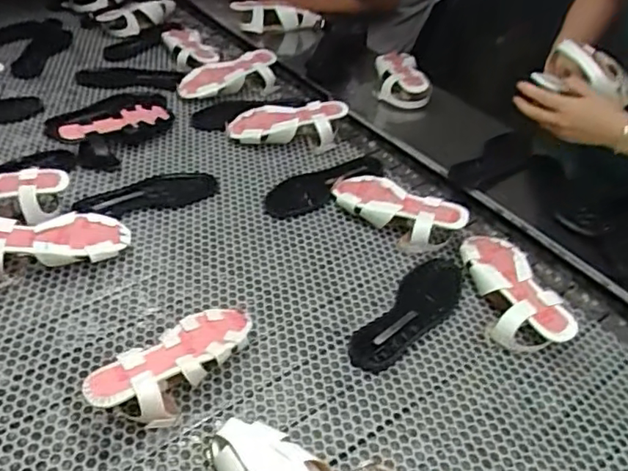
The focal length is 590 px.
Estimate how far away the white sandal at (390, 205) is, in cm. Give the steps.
Edge pixels: (335, 181), (462, 228)
Actual span ≈ 23.3 cm
Apparent span = √((462 − 335)² + (228 − 181)²) = 135 px
Depth = focal length × actual span ÷ apparent span = 590 × 23.3 ÷ 135 = 101.8 cm
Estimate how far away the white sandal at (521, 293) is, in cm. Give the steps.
Edge pixels: (468, 237), (546, 345)
Actual span ≈ 20.2 cm
Apparent span = √((546 − 468)² + (345 − 237)²) = 133 px
Depth = focal length × actual span ÷ apparent span = 590 × 20.2 ÷ 133 = 89.6 cm
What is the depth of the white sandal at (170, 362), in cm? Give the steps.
Edge pixels: (98, 408), (246, 312)
Actual span ≈ 22.4 cm
Apparent span = √((246 − 98)² + (408 − 312)²) = 176 px
Depth = focal length × actual span ÷ apparent span = 590 × 22.4 ÷ 176 = 75.1 cm
